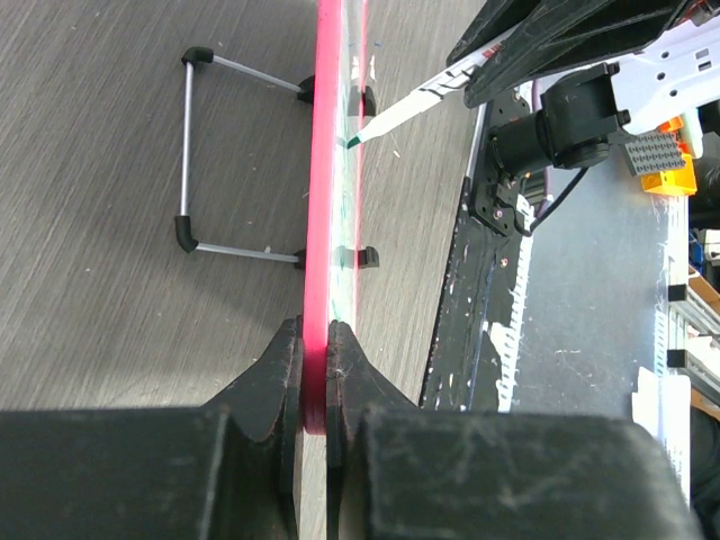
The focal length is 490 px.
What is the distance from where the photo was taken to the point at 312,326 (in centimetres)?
12.8

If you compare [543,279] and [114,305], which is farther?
[543,279]

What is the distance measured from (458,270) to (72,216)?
365mm

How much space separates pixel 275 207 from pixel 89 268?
14.8 centimetres

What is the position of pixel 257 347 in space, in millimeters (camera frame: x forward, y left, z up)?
(359, 78, -58)

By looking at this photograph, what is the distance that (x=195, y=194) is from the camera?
346 millimetres

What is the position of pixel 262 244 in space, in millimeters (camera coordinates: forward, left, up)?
(375, 77, 20)

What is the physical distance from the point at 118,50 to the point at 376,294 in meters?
0.279

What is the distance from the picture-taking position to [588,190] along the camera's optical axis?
73.6cm

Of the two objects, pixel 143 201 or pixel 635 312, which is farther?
pixel 635 312

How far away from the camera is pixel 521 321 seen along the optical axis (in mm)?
576

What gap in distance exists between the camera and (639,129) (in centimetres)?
46.4

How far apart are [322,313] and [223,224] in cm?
25.0

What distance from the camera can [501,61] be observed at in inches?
8.03

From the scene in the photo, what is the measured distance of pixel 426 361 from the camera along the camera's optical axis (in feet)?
1.553

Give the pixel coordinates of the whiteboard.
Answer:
[316, 169]

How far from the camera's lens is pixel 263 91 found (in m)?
0.399

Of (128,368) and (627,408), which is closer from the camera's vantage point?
(128,368)
